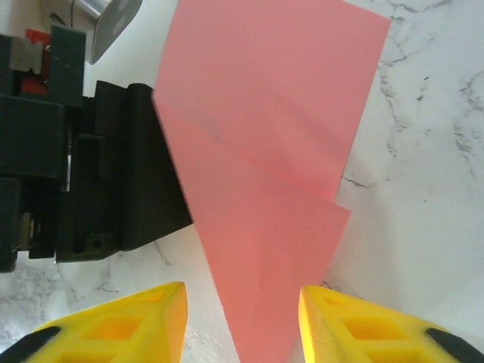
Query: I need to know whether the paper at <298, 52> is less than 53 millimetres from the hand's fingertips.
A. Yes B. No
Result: B. No
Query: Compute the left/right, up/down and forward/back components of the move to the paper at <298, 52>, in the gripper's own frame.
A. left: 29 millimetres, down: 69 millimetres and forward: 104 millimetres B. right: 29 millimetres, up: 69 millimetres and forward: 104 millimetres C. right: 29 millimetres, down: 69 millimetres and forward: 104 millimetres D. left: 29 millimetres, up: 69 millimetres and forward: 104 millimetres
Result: B. right: 29 millimetres, up: 69 millimetres and forward: 104 millimetres
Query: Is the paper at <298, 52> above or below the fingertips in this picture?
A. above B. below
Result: A. above
